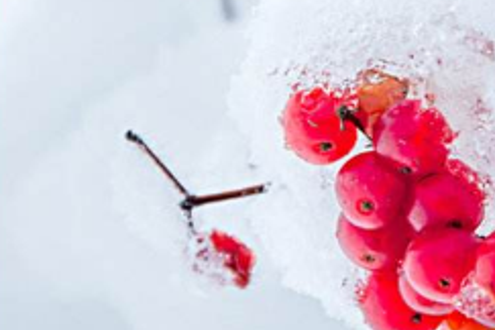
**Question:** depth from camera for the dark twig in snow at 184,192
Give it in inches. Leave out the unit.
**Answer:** 8.2

